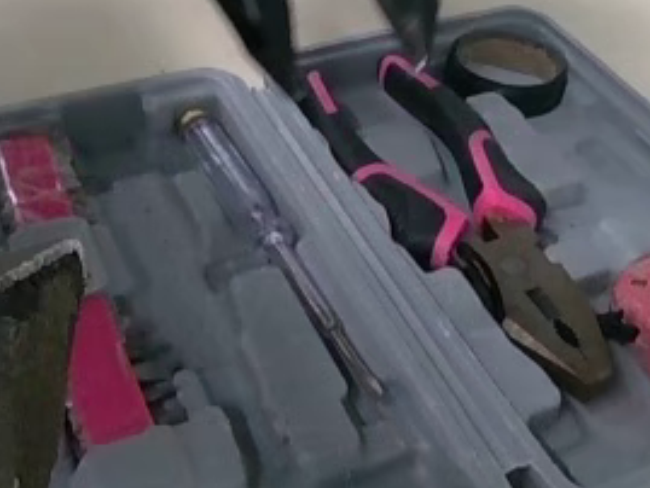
- Can you measure the point at 496,158 to the black tape roll located at 511,68? Report lengths in cm. Round it. Number only.
= 6
- Distance of the black tape roll located at 511,68 from the lens? Report lengths in cm. Round it. Number only.
= 35
- which is deeper the point at 424,204 or the point at 380,392
= point at 424,204
